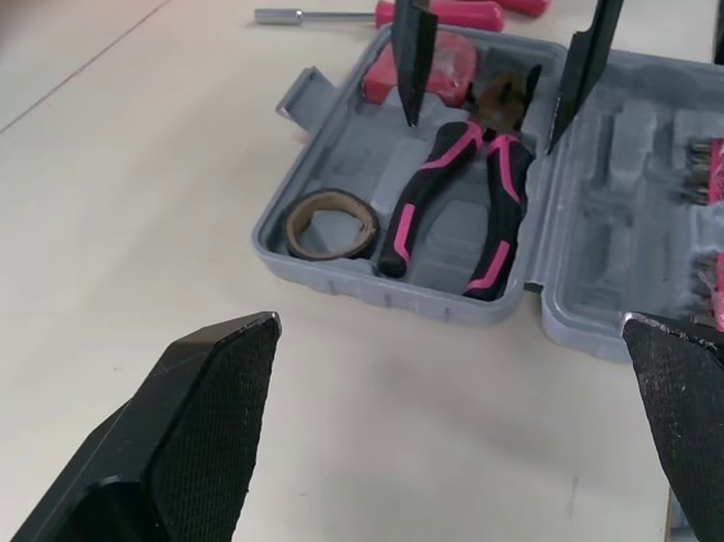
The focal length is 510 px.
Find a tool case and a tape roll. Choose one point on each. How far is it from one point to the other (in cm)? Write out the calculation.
Tool case: at (611, 240), depth ≈ 23.1 cm
Tape roll: at (329, 200), depth ≈ 24.3 cm
Offset across the image ≈ 13.3 cm
Depth offset = 24.3 - 23.1 = 1.2 cm
Straight-line distance = √(offset across the image² + depth offset²) = √(13.3² + 1.2²) = 13.4 cm
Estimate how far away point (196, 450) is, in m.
0.065
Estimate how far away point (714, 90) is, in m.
0.281
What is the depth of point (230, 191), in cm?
26.3
